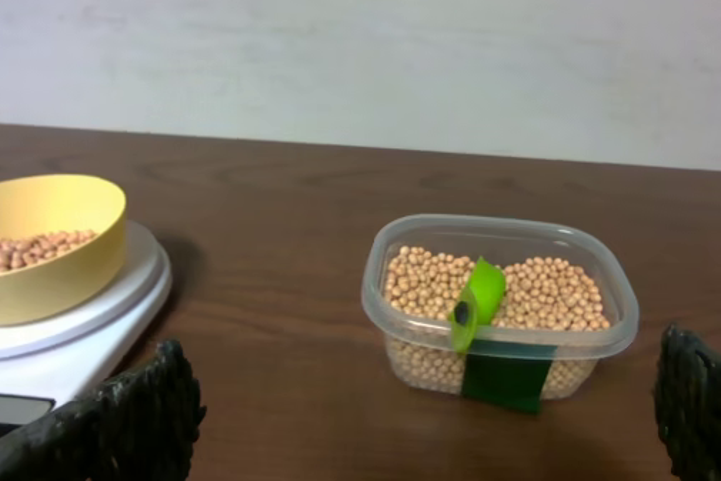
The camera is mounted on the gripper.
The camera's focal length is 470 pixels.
Relative to the jaws, the side-to-side position of the small round pale yellow bowl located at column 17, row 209 is 27.6 cm to the left.
The remaining forward travel before the fingers are even with the small round pale yellow bowl is 21.8 cm.
Relative to the camera, the scale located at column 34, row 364 sits at a depth of 26.5 cm.
